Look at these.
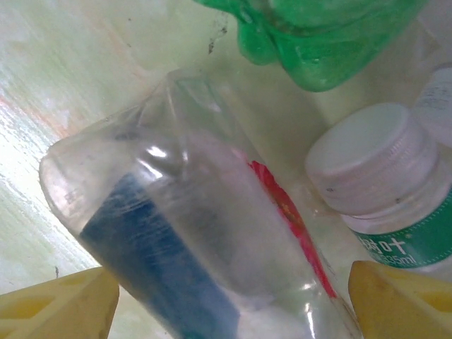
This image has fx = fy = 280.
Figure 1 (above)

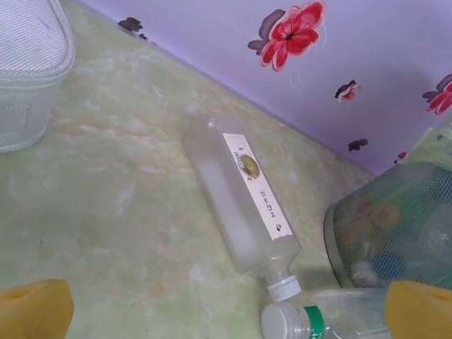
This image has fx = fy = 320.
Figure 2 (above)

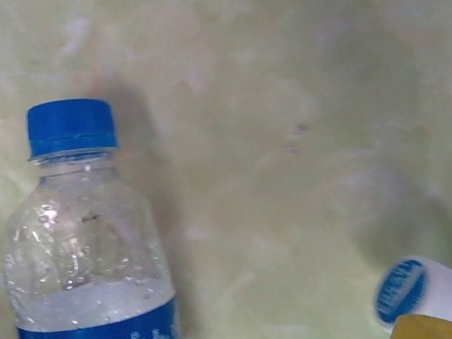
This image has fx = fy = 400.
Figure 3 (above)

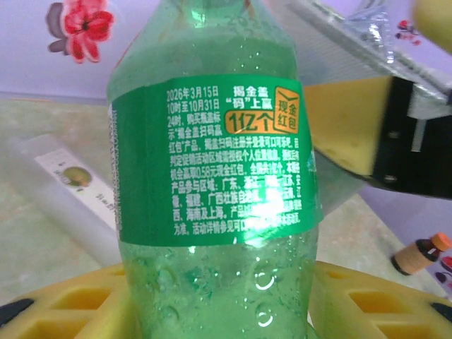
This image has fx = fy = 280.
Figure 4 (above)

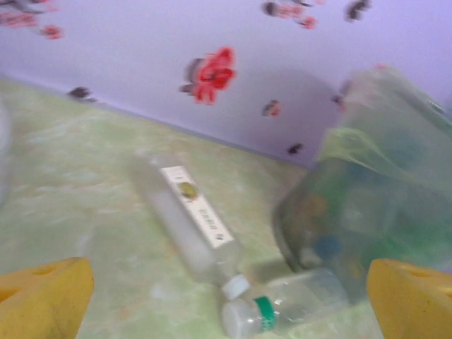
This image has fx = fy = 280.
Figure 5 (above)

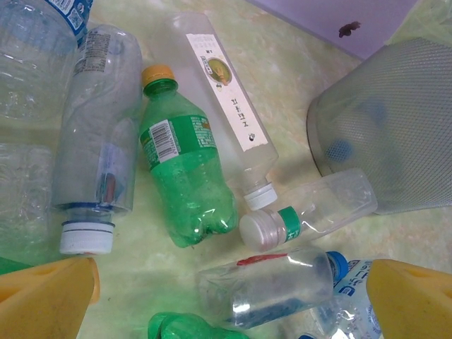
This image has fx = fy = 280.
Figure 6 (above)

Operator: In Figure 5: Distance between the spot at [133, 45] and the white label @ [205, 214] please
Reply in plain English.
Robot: The spot at [133, 45] and the white label @ [205, 214] sit about 12in from each other.
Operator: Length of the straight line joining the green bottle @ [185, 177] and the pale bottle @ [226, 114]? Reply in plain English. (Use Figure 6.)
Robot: Measured in 3D, the distance from the green bottle @ [185, 177] to the pale bottle @ [226, 114] is 3in.
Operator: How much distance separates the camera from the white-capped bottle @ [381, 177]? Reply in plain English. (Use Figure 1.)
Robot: The image puts the white-capped bottle @ [381, 177] at a depth of 3in.
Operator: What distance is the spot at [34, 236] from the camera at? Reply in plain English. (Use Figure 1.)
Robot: The spot at [34, 236] sits 4in from the camera.
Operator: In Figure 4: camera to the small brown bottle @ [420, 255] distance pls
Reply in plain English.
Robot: The scene depth at the small brown bottle @ [420, 255] is 19in.
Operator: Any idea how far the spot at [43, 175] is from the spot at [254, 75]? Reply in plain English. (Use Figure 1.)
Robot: The distance of the spot at [43, 175] from the spot at [254, 75] is about 3in.
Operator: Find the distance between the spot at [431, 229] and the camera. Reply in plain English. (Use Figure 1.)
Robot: From where the picture was taken, the spot at [431, 229] is about 3in away.
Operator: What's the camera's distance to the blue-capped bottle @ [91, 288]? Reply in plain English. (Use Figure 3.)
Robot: In camera coordinates, the blue-capped bottle @ [91, 288] has a depth of 5in.
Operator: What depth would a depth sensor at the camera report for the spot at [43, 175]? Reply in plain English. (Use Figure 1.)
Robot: In camera coordinates, the spot at [43, 175] has a depth of 4in.
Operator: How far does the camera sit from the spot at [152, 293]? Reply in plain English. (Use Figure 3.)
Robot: The spot at [152, 293] is at a depth of 5in.
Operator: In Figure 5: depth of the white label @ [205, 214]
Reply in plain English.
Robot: The distance from the camera to the white label @ [205, 214] is 13in.
